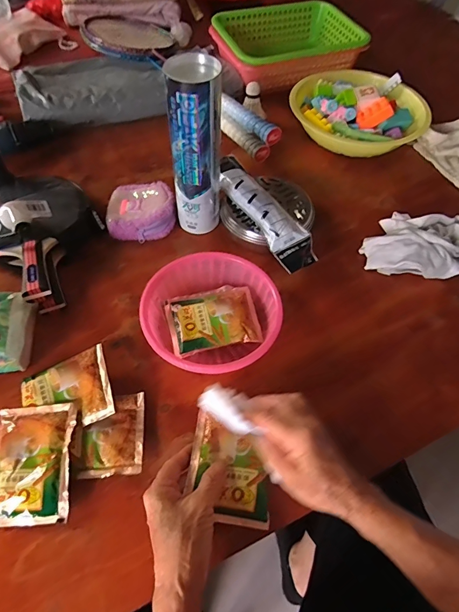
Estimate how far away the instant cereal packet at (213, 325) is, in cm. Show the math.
Edge pixels: (169, 330), (256, 310)
True span ≈ 11.4 cm
Apparent span = √((256 − 169)² + (330 − 310)²) = 89 px
Focal length ≈ 380 px
Depth = focal length × true span / apparent span = 380 × 11.4 / 89 = 48.7 cm
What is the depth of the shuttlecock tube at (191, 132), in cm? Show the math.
Edge pixels: (191, 51), (191, 234)
True span ≈ 24.7 cm
Apparent span = 234 − 51 = 183 px
Depth = focal length × true span / apparent span = 380 × 24.7 / 183 = 51.3 cm
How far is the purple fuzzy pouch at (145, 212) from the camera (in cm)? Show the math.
Edge pixels: (106, 214), (176, 214)
True span ≈ 11.1 cm
Apparent span = 176 − 106 = 70 px
Depth = focal length × true span / apparent span = 380 × 11.1 / 70 = 60.3 cm
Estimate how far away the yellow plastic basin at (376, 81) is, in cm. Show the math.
Edge pixels: (293, 113), (431, 113)
True span ≈ 26.4 cm
Apparent span = 431 − 293 = 138 px
Depth = focal length × true span / apparent span = 380 × 26.4 / 138 = 72.7 cm
